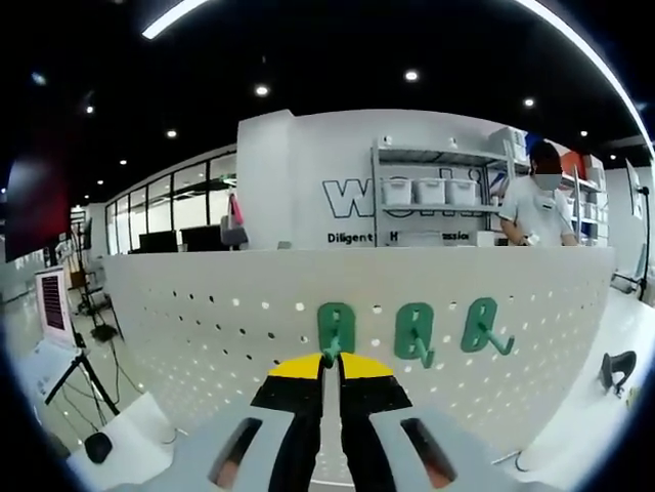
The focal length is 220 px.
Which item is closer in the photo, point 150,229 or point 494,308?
point 494,308

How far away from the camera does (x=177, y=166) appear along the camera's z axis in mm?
3301

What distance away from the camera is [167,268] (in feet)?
0.526

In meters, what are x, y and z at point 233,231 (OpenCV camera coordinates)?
(-1.147, -0.266, 2.373)

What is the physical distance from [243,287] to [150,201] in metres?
5.370

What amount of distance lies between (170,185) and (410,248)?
486.1 cm

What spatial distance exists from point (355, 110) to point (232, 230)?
2.120 metres

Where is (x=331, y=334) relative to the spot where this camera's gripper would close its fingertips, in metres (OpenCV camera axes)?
(-0.011, 0.000, 0.013)

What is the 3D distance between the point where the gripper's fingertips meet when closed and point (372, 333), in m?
0.018

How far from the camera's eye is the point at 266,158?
233.3 cm

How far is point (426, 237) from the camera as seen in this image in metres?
2.017

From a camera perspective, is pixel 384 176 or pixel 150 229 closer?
pixel 384 176

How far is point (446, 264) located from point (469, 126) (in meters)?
3.142

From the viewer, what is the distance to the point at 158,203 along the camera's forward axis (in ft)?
11.478

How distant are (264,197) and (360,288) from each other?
8.246 feet

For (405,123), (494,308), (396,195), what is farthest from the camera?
(405,123)

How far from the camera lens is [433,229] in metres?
2.336

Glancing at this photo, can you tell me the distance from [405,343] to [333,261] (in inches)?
2.97

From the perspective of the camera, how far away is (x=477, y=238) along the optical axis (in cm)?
192.6

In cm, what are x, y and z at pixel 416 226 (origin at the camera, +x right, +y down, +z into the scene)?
(98.7, -32.1, 236.4)

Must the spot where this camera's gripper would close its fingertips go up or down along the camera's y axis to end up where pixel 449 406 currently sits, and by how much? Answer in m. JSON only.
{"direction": "down", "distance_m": 0.083}

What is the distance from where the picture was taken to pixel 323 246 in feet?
8.583

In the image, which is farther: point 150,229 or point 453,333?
point 150,229

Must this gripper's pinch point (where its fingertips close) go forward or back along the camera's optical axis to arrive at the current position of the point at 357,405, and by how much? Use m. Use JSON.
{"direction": "back", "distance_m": 0.066}

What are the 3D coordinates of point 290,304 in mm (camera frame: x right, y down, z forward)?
(-28, 35, 142)

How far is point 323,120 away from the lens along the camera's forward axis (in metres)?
2.364

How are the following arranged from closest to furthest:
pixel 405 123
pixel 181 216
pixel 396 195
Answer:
pixel 396 195, pixel 405 123, pixel 181 216
